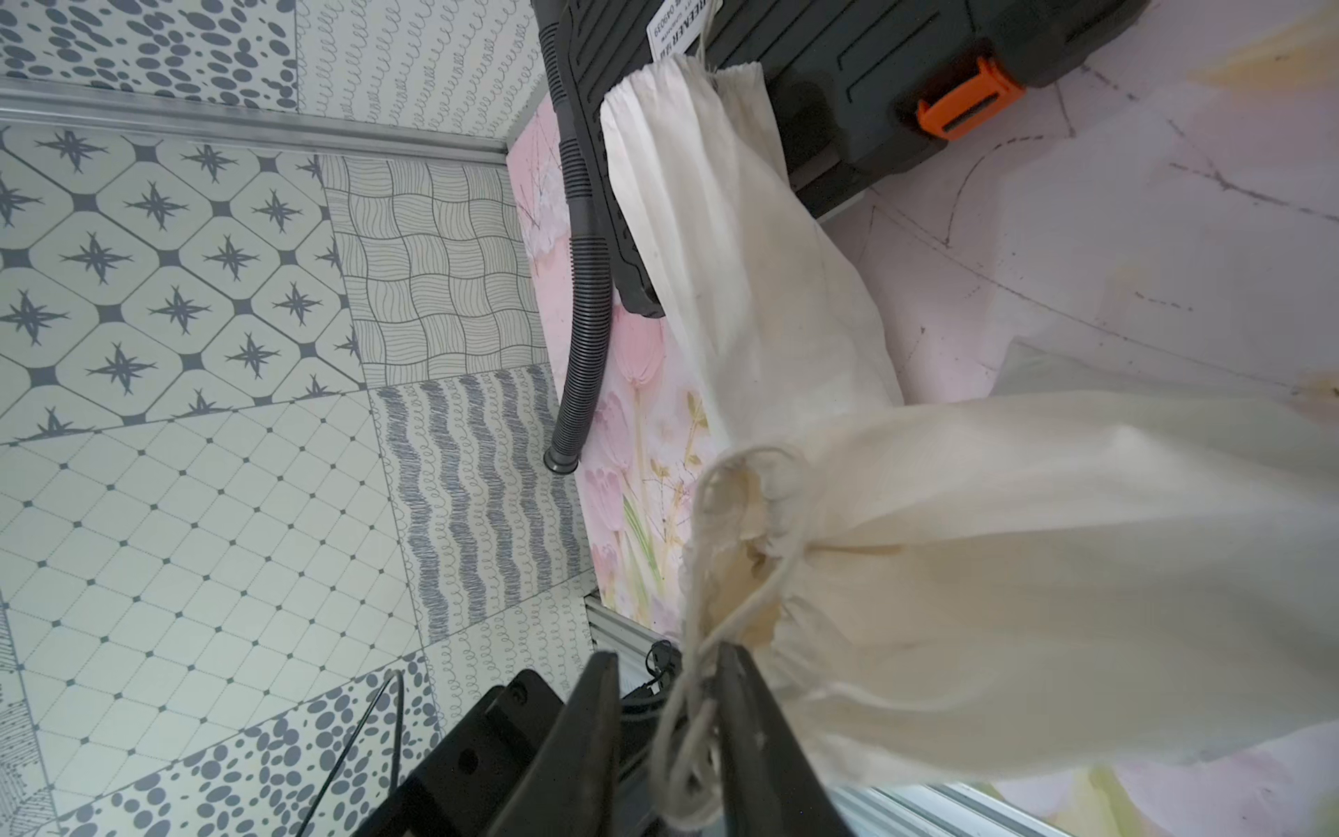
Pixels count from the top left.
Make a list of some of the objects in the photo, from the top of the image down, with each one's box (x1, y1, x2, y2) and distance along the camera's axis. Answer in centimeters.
black plastic toolbox: [534, 0, 1148, 317], 24.5 cm
black corrugated hose: [537, 15, 612, 474], 56.6 cm

